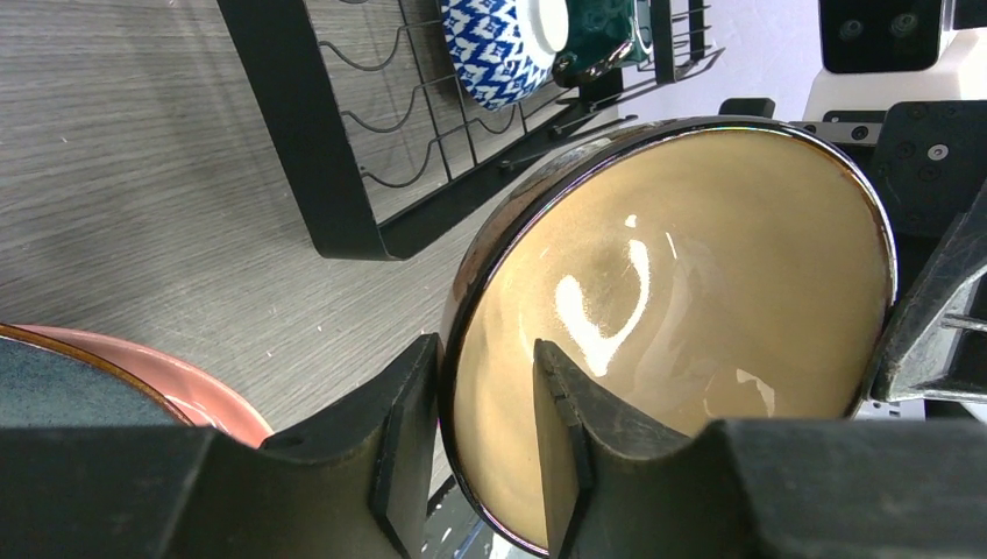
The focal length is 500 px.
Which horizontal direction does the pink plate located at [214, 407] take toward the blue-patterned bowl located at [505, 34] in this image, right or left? right
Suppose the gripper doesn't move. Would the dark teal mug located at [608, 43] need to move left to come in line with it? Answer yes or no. yes
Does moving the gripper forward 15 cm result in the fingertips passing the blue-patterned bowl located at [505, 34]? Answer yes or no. no
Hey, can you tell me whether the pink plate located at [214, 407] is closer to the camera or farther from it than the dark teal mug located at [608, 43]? closer
